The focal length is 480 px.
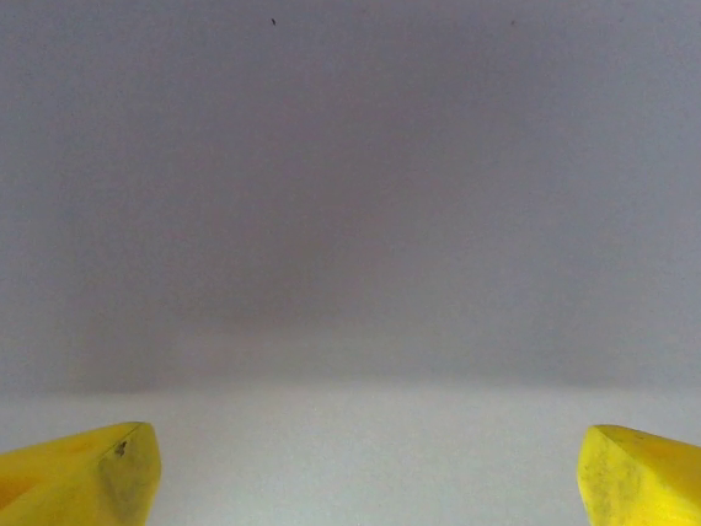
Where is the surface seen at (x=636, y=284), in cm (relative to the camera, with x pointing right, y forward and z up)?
(6.2, 10.2, -0.5)

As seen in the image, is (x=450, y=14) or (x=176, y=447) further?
(x=176, y=447)

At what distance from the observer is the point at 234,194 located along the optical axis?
0.327ft

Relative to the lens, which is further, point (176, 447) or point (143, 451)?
point (176, 447)

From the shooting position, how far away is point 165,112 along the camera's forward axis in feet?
0.315

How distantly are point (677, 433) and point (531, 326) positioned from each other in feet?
0.151

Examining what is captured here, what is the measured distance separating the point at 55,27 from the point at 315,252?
0.065 m

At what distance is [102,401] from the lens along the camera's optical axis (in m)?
0.112

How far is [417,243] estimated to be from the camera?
0.101 meters

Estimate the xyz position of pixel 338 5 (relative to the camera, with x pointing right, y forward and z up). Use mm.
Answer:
(-2, 91, 48)

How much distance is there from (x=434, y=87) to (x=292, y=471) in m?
0.092

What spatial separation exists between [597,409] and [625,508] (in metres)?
0.035

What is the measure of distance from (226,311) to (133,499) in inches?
1.55

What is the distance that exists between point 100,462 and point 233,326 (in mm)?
38

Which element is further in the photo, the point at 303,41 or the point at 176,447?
the point at 176,447

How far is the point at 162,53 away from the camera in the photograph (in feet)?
0.307

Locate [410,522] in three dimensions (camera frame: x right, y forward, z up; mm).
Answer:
(15, 119, -65)

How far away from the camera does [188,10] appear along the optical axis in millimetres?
91

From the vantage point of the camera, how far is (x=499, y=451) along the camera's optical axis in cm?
11.3

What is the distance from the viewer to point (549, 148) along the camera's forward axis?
9.6cm

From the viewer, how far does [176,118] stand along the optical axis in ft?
0.316
